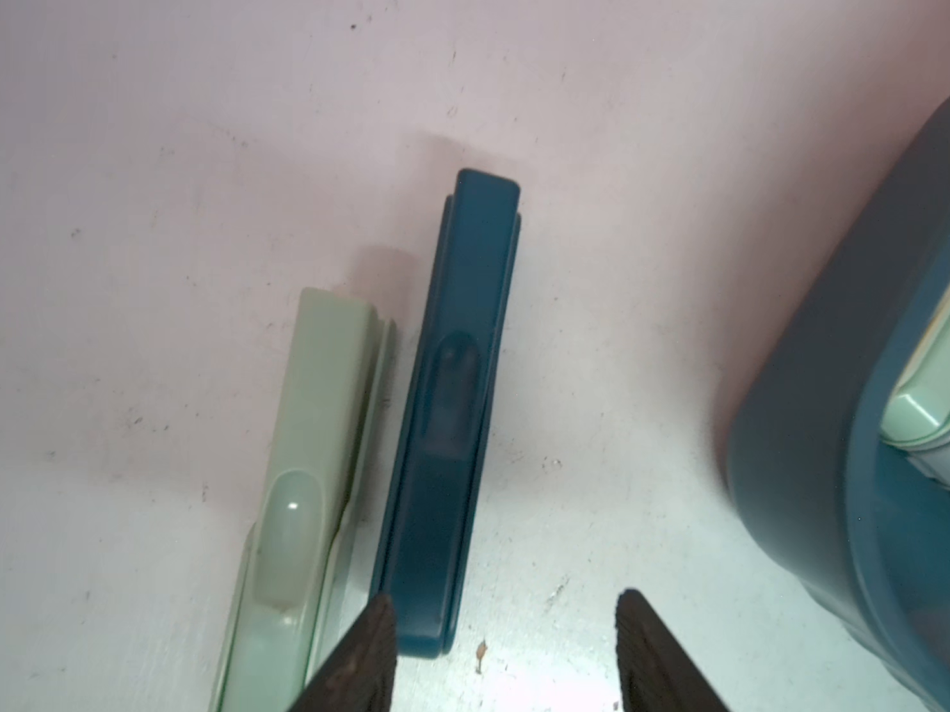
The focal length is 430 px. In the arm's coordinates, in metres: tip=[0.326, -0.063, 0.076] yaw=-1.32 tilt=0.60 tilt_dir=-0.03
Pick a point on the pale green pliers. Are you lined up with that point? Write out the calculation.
Pale green pliers: pixel (308, 466)
Going straight down, the gripper lands at: (466, 543)
Gap right in the picture ≈ -0.047 m
Gap up in the picture ≈ 0.031 m
Picture right, in the arm's axes = (cos(yaw), sin(yaw)) = (cos(-1.32), sin(-1.32)) = (0.248, -0.969)
Picture up, in the arm's axes = (-sin(yaw), cos(yaw)) = (0.969, 0.248)
Move = gap right × picture right + gap up × picture up = -0.047 × (0.248, -0.969) + 0.031 × (0.969, 0.248) = (0.018, 0.053) m
Goal = tip + move = (0.326, -0.063) + (0.018, 0.053) = (0.344, -0.010) m
Length of the move = √(0.018² + 0.053²) = 0.056 m
Lined up (within 0.02 m)? 0.056 ≥ 0.02, so no
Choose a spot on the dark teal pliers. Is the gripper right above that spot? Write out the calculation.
Dark teal pliers: pixel (454, 398)
Going straight down, the gripper lands at: (466, 543)
Gap right in the picture ≈ -0.007 m
Gap up in the picture ≈ 0.048 m
Picture right, in the arm's axes = (cos(yaw), sin(yaw)) = (cos(-1.32), sin(-1.32)) = (0.248, -0.969)
Picture up, in the arm's axes = (-sin(yaw), cos(yaw)) = (0.969, 0.248)
Move = gap right × picture right + gap up × picture up = -0.007 × (0.248, -0.969) + 0.048 × (0.969, 0.248) = (0.045, 0.019) m
Goal = tip + move = (0.326, -0.063) + (0.045, 0.019) = (0.371, -0.044) m
Length of the move = √(0.045² + 0.019²) = 0.049 m
Lined up (within 0.02 m)? 0.049 ≥ 0.02, so no
